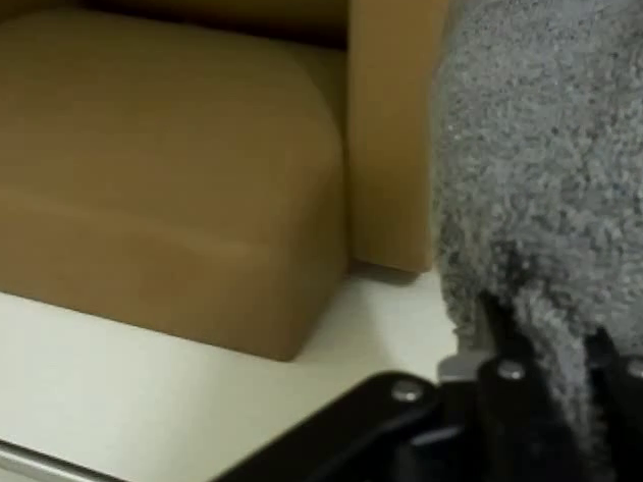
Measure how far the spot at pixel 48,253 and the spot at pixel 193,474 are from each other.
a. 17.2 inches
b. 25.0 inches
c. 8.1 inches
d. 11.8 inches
d. 11.8 inches
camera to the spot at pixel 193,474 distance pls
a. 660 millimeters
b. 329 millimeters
a. 660 millimeters
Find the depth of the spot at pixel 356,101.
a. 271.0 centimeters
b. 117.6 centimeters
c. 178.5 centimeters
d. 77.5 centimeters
d. 77.5 centimeters
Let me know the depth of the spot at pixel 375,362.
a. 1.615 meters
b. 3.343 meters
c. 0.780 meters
c. 0.780 meters
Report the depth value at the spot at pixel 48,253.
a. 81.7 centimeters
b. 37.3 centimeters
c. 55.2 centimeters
a. 81.7 centimeters
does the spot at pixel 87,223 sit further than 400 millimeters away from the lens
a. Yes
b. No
a. Yes
